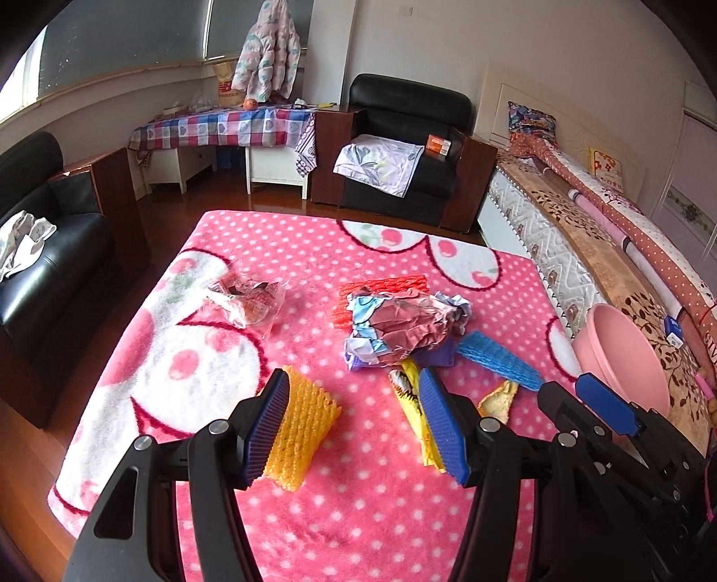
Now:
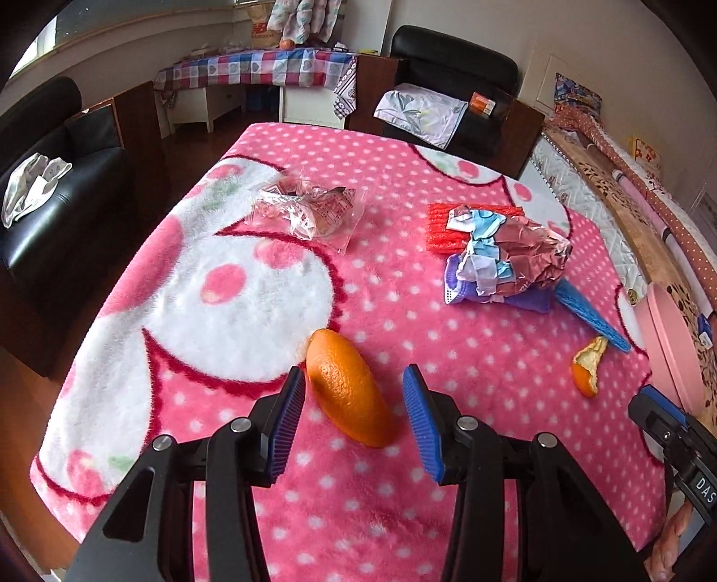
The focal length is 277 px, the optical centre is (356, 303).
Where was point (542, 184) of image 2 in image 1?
[499, 219]
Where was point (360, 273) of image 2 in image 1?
[280, 353]
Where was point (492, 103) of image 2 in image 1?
[447, 143]
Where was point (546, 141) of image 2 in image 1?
[501, 174]
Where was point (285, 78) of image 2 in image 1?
[249, 138]
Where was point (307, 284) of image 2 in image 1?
[242, 363]
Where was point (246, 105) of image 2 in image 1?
[217, 164]
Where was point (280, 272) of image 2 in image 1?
[223, 355]
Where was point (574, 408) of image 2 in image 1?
hidden
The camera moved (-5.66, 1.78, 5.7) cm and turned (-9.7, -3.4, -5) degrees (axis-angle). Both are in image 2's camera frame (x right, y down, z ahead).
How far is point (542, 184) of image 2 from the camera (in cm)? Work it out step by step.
Same point in image 1: (499, 219)
Lens distortion: too large to triangulate
Depth by eye ≈ 95.2 cm
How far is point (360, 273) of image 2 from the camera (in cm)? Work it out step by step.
Same point in image 1: (280, 353)
Lens distortion: small
With the camera's turn undone = (280, 353) rotated by (9.7, 3.4, 5) degrees = (296, 299)
Shift in x = 296 - 360 = -64 px
Pixels from centre = 296 - 356 = -60 px
Depth = (focal length × move right - pixels from centre × move ahead) / shift = (277 × (-5.66) - (-60) × 5.7) / (-64) = (-1567.82 - (-342)) / (-64) = -1225.82 / (-64) = 19.2 cm
